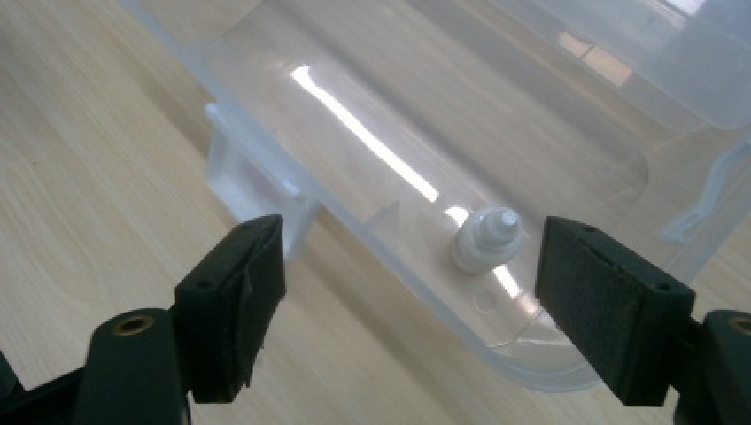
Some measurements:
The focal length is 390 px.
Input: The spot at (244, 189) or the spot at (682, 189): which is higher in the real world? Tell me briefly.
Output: Of the spot at (244, 189) and the spot at (682, 189), the spot at (244, 189) is higher.
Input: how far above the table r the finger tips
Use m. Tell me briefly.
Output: The fingertips are 0.139 m off the table.
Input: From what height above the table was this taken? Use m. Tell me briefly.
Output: The camera is 0.250 m above the table.
